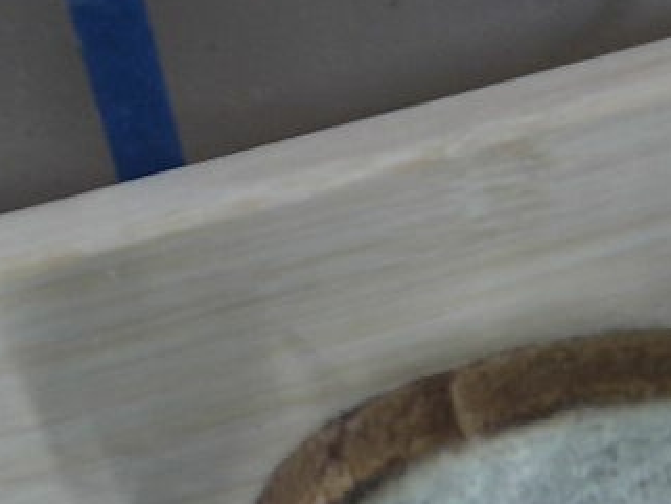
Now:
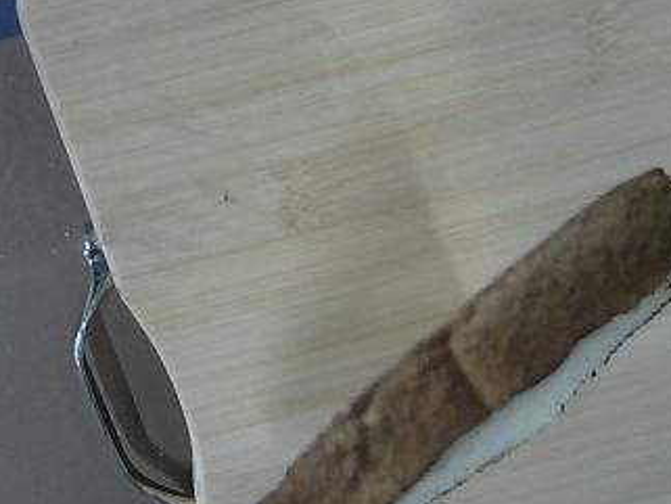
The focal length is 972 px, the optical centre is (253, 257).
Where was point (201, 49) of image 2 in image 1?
[108, 377]
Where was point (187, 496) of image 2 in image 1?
out of view
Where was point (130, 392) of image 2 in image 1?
out of view
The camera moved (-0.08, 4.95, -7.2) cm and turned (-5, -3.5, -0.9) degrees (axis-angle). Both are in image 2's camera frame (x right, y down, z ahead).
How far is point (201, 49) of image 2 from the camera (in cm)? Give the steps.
Match in image 1: (108, 377)
Lens distortion: small
Without the rotation = (108, 377) rotated by (5, 3.5, 0.9) degrees = (168, 289)
Shift in y = 289 - 49 = 240 px
Pixels from centre = 289 - 257 = 32 px
Depth = (focal length · move down - pixels from centre · move ahead) / shift = (972 · 4.95 - 32 · (-7.2)) / 240 = (4811.4 - (-230.4)) / 240 = 5041.8 / 240 = 21.0 cm
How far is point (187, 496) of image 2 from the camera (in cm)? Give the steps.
Match in image 1: out of view, so can't triangulate
Depth ≈ 29.5 cm
